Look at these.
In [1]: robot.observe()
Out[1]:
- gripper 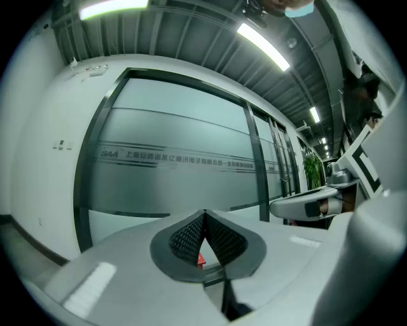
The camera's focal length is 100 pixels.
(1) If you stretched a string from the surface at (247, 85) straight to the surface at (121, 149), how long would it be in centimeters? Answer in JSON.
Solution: {"result_cm": 280.0}
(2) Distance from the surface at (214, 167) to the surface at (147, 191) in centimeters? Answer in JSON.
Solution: {"result_cm": 69.8}
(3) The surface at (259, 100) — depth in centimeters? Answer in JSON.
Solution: {"result_cm": 185.8}
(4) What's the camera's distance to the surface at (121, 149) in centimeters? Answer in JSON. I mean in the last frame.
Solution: {"result_cm": 72.8}
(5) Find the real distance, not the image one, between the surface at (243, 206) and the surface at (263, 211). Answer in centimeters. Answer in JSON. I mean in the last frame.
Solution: {"result_cm": 33.3}
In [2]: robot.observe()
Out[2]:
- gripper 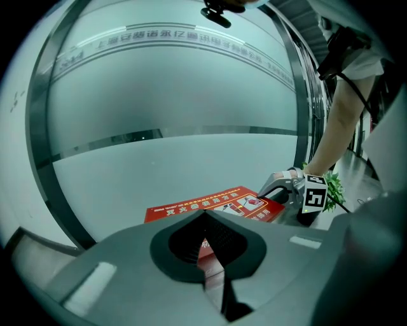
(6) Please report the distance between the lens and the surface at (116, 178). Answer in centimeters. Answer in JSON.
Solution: {"result_cm": 34.4}
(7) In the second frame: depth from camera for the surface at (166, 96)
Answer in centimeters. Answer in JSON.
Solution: {"result_cm": 33.6}
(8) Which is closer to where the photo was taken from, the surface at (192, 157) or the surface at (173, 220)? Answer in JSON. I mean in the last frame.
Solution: {"result": "surface at (173, 220)"}
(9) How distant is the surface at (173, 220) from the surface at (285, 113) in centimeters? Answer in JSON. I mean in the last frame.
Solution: {"result_cm": 99.7}
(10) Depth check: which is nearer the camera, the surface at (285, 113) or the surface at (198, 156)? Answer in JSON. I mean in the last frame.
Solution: {"result": "surface at (198, 156)"}
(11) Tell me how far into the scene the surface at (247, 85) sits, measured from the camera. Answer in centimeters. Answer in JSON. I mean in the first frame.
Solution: {"result_cm": 187.6}
